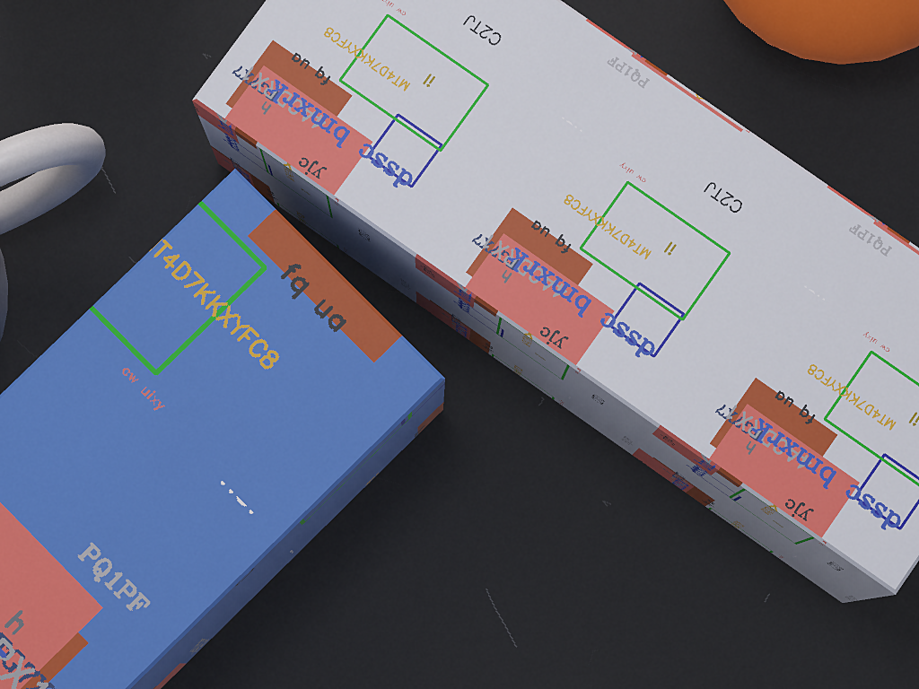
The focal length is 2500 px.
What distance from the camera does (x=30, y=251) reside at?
65.0cm

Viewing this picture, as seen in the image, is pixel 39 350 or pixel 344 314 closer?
pixel 344 314

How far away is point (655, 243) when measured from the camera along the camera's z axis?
0.576 metres

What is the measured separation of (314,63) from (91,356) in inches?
3.36

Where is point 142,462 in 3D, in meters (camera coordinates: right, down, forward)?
(-0.072, 0.027, 0.571)

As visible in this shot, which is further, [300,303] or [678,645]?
[678,645]

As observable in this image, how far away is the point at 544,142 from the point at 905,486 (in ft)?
0.375

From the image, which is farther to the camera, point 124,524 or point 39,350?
point 39,350

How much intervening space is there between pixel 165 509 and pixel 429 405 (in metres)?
0.071

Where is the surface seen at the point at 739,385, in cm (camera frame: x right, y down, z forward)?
(6.4, 0.9, 57.2)

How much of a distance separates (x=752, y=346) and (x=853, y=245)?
3.4 centimetres

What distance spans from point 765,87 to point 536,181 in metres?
0.106

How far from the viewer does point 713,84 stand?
0.658 m

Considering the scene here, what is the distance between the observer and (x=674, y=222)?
0.577 meters

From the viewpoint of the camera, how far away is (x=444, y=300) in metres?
0.611

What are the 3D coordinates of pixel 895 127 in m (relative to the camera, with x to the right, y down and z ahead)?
(0.114, -0.057, 0.657)

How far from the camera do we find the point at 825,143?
656 mm

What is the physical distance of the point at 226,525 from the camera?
1.870 feet

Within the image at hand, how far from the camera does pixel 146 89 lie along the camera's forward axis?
656mm

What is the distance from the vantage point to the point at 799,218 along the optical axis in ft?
1.895

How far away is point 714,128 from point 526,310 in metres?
0.061
